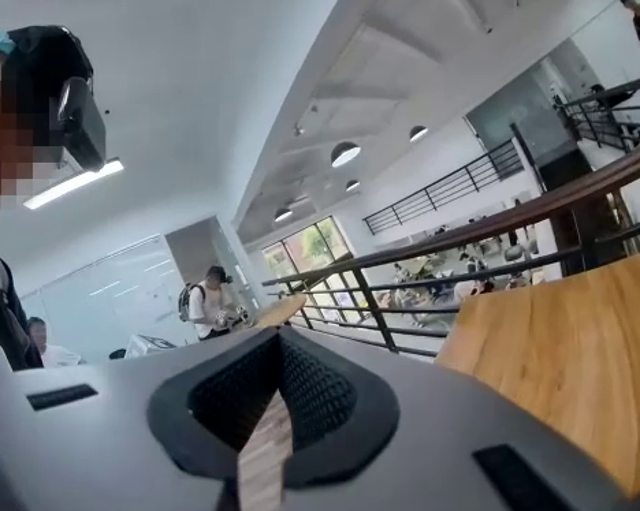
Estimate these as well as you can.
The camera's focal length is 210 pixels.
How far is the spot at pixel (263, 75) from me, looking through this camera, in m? about 1.00 meters
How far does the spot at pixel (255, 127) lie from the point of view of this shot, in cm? about 133 centimeters
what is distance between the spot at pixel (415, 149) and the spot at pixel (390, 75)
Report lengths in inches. about 103 inches
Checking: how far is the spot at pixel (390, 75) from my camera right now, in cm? about 319 centimeters
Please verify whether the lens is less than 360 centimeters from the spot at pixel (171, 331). yes
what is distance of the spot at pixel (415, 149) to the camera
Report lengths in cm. about 542 centimeters
